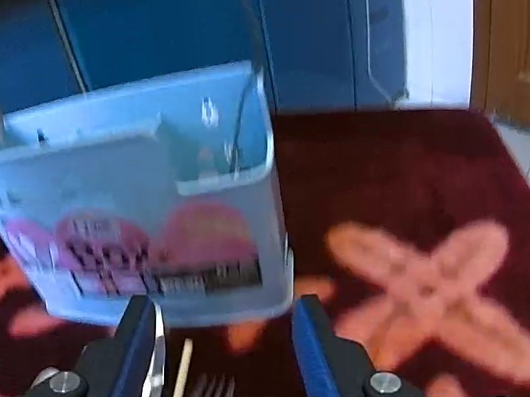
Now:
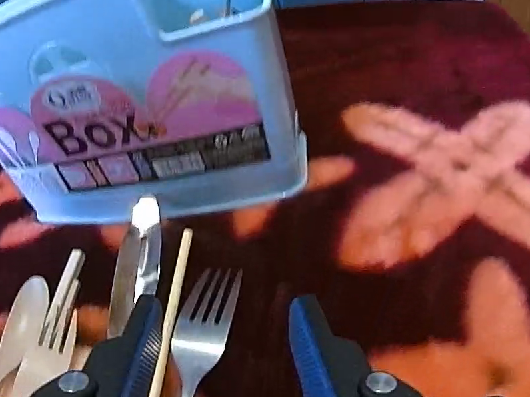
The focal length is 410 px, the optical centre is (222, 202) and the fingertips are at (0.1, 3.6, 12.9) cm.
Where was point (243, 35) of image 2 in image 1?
[247, 191]
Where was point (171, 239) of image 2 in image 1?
[174, 348]
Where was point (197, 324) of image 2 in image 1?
out of view
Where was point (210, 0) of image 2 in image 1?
[218, 142]
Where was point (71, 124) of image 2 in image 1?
[90, 245]
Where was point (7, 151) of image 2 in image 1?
[27, 255]
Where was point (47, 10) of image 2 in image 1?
[78, 153]
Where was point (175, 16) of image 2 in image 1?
[187, 154]
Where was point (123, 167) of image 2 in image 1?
[134, 282]
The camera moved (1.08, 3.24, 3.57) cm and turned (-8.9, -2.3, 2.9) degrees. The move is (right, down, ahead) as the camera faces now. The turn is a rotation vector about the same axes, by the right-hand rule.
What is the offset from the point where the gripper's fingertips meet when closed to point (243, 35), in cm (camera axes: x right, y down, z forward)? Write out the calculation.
Match in image 1: (247, 191)
Lens distortion: too large to triangulate
Depth ≈ 16.1 cm
Right of the camera ≈ 0.9 cm
Down from the camera ≈ -7.0 cm
Offset = (right, down, depth) - fingertips = (0.9, -7.0, 16.1) - (0.1, 3.6, 12.9) = (0.8, -10.6, 3.2) cm
Between the fingers? no
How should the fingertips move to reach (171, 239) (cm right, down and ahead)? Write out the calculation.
Match in image 1: (174, 348)
Lens distortion: too large to triangulate
Depth ≈ 21.7 cm
Right of the camera = (x - centre x) × depth / focal length = (171 - 222) × 21.7 / 410 = -2.7 cm
Down from the camera = (y - centre y) × depth / focal length = (239 - 202) × 21.7 / 410 = 2.0 cm
Offset = (right, down, depth) - fingertips = (-2.7, 2.0, 21.7) - (0.1, 3.6, 12.9) = (-2.8, -1.6, 8.8) cm
Between the fingers? no
